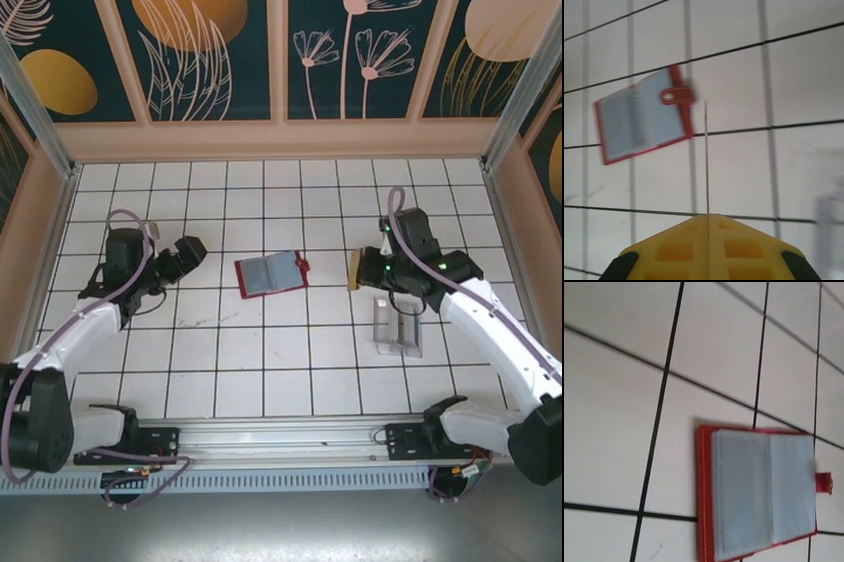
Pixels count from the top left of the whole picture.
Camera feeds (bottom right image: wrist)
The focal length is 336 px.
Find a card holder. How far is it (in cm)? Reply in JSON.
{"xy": [756, 496], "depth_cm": 27.6}
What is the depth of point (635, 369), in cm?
22.6
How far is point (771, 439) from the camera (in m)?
0.31
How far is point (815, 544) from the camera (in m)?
0.34
